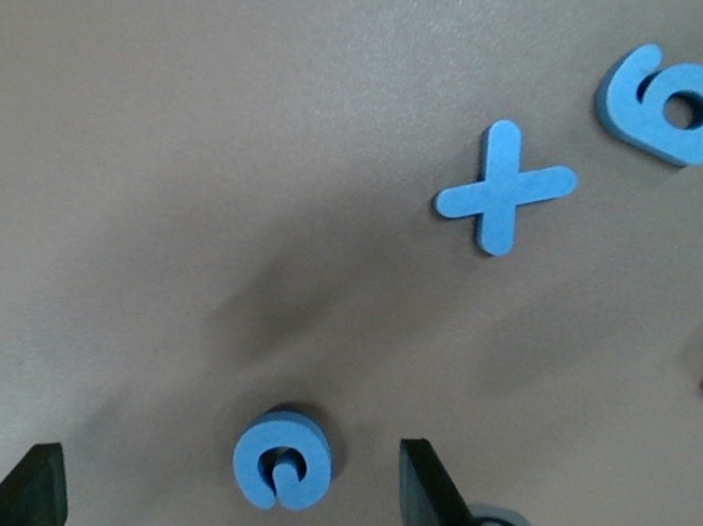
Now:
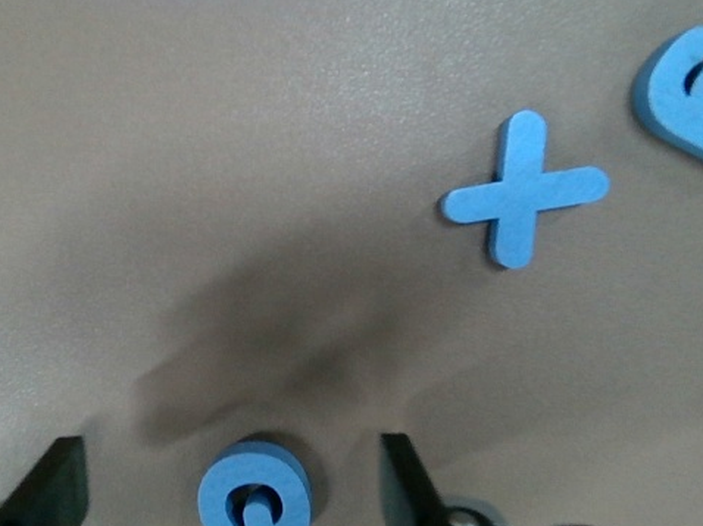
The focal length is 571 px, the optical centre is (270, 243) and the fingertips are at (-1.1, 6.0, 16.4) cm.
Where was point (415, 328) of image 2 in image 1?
[416, 309]
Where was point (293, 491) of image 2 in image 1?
[315, 453]
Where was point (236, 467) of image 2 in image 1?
[266, 433]
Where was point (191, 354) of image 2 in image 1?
[225, 337]
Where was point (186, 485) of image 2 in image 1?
[223, 449]
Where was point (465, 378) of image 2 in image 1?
[461, 351]
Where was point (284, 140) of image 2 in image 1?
[297, 151]
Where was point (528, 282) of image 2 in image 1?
[512, 266]
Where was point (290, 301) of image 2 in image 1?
[307, 289]
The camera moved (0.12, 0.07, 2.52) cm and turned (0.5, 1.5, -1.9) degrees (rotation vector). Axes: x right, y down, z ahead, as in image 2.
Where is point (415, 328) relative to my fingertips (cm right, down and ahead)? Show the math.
Match in image 1: (416, 309)
Lens distortion: small
Without the rotation = (416, 309) rotated by (-0.5, -1.5, 1.9) degrees = (398, 318)
Disparity in x = 398 - 415 = -17 px
Pixels from centre = 398 - 270 = 128 px
Depth = (focal length × move right - pixels from centre × move ahead) / disparity = (571 × 0.12 - 128 × 2.52) / (-17) = (68.52 - 322.56) / (-17) = -254.04 / (-17) = 14.9 cm
Right of the camera = (x - centre x) × depth / focal length = (415 - 270) × 14.9 / 571 = 3.8 cm
Down from the camera = (y - centre y) × depth / focal length = (328 - 243) × 14.9 / 571 = 2.2 cm
Offset = (right, down, depth) - fingertips = (3.8, 2.2, 14.9) - (-1.1, 6.0, 16.4) = (4.9, -3.8, -1.5) cm
Is that point where the fingertips would close? no
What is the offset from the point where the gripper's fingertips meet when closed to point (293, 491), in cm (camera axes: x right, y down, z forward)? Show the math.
Match in image 1: (315, 453)
Lens distortion: small
Without the rotation = (315, 453) rotated by (-0.5, -1.5, 1.9) degrees = (293, 459)
Disparity in y = 459 - 491 = -32 px
Pixels from centre = 459 - 243 = 216 px
Depth = (focal length × move down - pixels from centre × move ahead) / disparity = (571 × 0.07 - 216 × 2.52) / (-32) = (39.97 - 544.32) / (-32) = -504.35 / (-32) = 15.8 cm
Right of the camera = (x - centre x) × depth / focal length = (293 - 270) × 15.8 / 571 = 0.6 cm
Down from the camera = (y - centre y) × depth / focal length = (491 - 243) × 15.8 / 571 = 6.9 cm
Offset = (right, down, depth) - fingertips = (0.6, 6.9, 15.8) - (-1.1, 6.0, 16.4) = (1.7, 0.9, -0.6) cm
Is that point where the fingertips would close? yes
